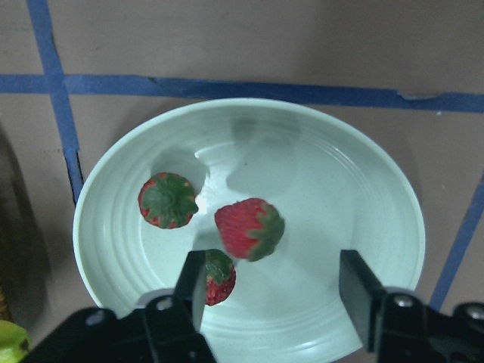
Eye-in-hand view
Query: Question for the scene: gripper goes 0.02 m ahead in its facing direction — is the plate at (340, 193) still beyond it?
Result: Yes
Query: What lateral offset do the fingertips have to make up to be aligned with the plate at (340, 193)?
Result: Probably 0.039 m right.
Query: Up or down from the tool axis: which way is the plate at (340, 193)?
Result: It's up in the gripper's frame.
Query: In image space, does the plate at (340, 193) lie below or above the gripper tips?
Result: The plate at (340, 193) appears above the gripper tips in the frame.
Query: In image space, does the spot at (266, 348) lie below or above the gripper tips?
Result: In the picture, the spot at (266, 348) is below the gripper tips.
